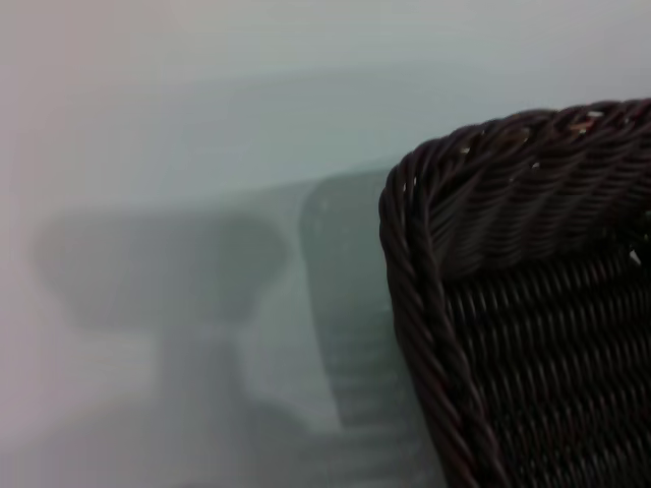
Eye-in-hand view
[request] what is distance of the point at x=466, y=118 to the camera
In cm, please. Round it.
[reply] Approx. 39 centimeters.
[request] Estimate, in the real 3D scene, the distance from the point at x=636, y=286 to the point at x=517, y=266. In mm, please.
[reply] Approx. 70 millimeters.
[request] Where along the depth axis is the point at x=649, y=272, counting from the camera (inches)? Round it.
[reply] Approx. 14 inches.
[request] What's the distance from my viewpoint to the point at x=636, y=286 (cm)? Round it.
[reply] Approx. 35 centimeters.
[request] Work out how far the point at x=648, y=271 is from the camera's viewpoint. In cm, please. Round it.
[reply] Approx. 35 centimeters.
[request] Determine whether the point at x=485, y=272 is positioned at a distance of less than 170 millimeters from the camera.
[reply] No.
